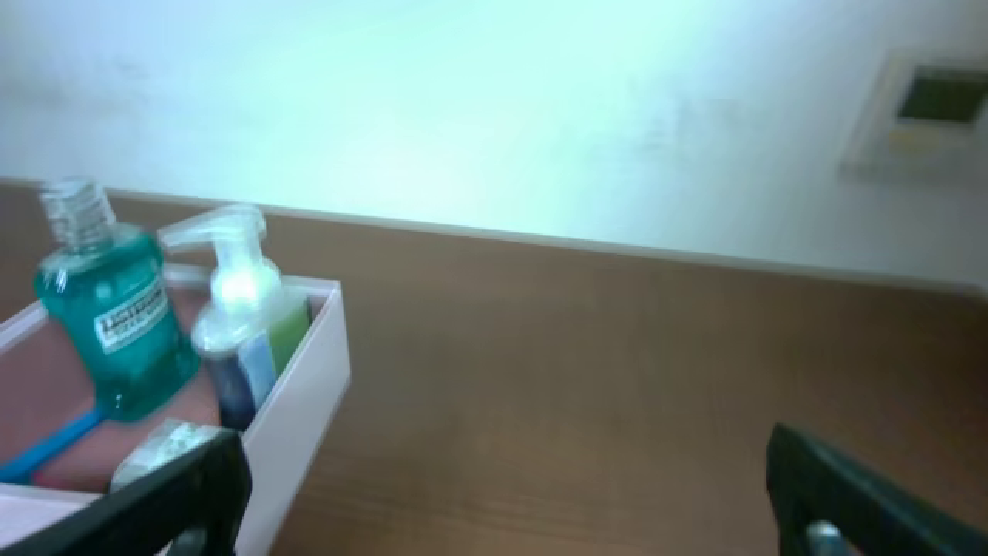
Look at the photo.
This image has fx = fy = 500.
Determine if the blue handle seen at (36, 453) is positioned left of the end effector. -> yes
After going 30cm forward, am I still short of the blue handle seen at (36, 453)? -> no
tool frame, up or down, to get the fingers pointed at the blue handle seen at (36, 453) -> down
